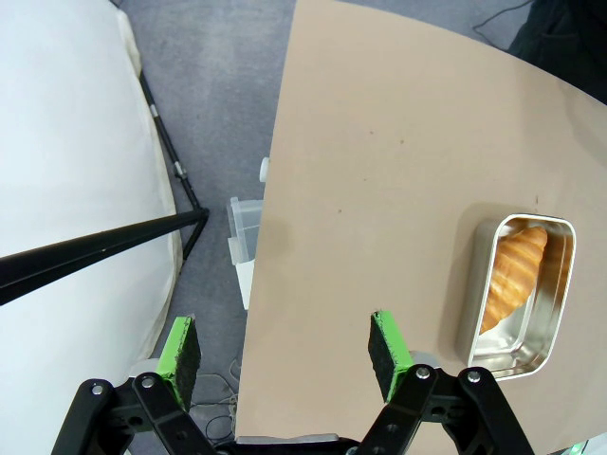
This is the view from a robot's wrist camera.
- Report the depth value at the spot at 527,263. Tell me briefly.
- Seen from the camera, the spot at 527,263 lies at a depth of 31.5 cm.
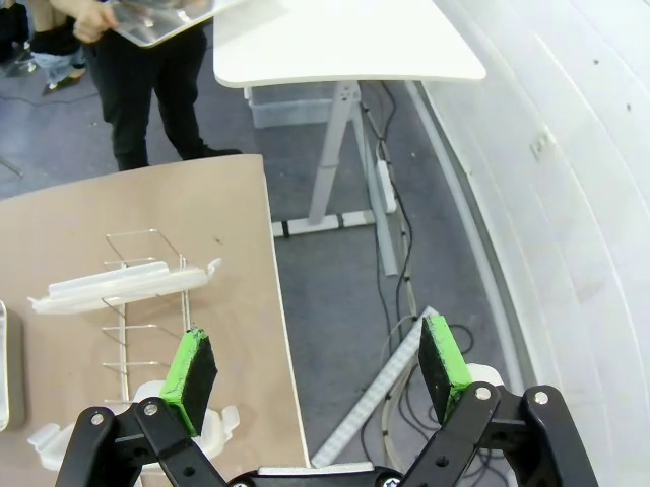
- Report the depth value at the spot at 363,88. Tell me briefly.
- Seen from the camera, the spot at 363,88 lies at a depth of 188.2 cm.
